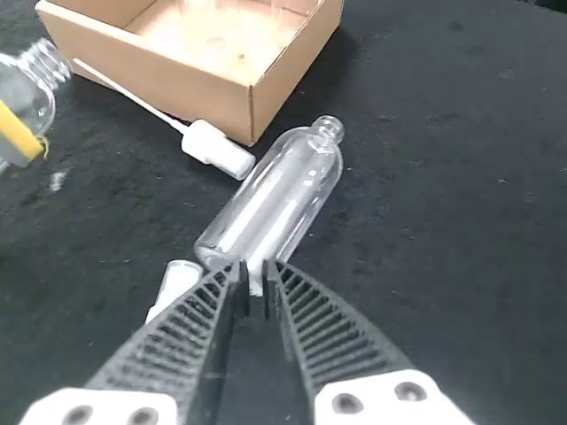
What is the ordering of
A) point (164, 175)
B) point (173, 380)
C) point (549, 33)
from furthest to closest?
point (549, 33) → point (164, 175) → point (173, 380)

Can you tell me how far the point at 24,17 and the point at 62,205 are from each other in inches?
7.26

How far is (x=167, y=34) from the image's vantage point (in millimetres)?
307

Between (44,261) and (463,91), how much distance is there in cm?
28.1

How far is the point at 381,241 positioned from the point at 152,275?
0.406ft

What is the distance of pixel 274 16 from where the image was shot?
1.026ft

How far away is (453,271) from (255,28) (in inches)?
8.78

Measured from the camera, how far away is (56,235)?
0.220 m

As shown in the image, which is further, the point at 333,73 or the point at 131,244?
the point at 333,73

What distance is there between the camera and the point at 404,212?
0.230 m

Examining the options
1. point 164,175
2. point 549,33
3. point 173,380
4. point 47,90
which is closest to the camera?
point 173,380

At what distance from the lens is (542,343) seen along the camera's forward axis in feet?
0.642

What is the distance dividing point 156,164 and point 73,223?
0.187 ft

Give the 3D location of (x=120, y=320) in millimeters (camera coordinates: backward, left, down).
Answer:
(-198, 78, 55)

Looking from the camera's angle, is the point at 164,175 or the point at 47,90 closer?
the point at 47,90

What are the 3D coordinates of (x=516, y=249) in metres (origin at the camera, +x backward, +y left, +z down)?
(-0.220, -0.130, 0.023)

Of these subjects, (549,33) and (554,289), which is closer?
(554,289)

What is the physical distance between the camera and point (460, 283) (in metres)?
0.210

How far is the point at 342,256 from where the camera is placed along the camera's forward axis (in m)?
0.216

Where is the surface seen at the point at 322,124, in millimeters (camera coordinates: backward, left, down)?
(-223, -25, -46)

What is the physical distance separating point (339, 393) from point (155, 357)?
40 millimetres

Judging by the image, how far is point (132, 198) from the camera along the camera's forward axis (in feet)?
0.761

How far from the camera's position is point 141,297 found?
0.669 ft
